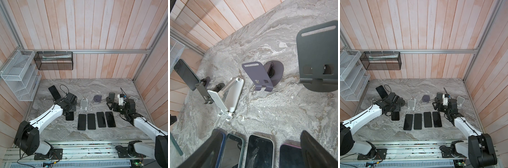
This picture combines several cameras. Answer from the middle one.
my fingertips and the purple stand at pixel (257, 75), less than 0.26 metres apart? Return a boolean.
True

